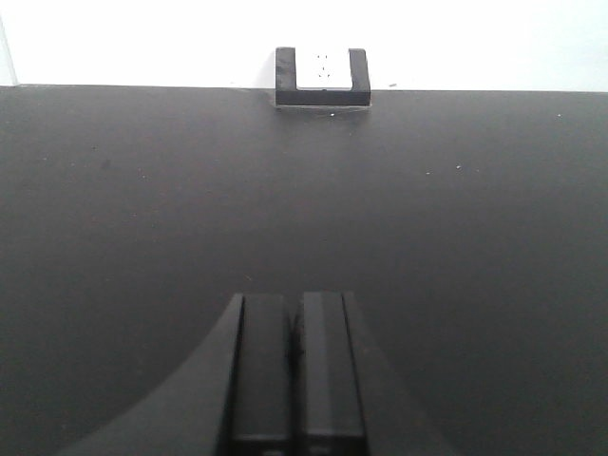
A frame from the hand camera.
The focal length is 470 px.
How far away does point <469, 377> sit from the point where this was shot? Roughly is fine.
0.29 meters from the camera.
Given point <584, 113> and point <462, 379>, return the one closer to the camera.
Pretty sure it's point <462, 379>.
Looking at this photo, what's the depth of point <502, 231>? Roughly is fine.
Roughly 0.44 meters from the viewpoint.
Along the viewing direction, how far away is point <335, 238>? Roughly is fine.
Point <335, 238> sits about 0.42 meters away.
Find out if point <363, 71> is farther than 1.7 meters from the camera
No.
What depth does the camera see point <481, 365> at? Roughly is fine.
It's 0.30 meters away.
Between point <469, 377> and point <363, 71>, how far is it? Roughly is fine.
Straight line: 0.55 meters.
